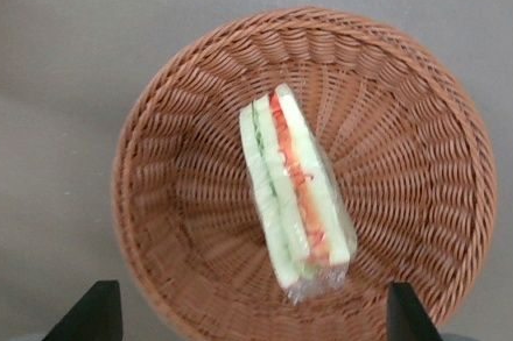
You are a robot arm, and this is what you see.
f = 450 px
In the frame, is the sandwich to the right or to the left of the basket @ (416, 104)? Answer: left
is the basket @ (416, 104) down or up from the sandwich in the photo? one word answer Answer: up
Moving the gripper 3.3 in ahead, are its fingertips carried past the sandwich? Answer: no
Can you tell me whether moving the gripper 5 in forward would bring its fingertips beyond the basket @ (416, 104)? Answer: no
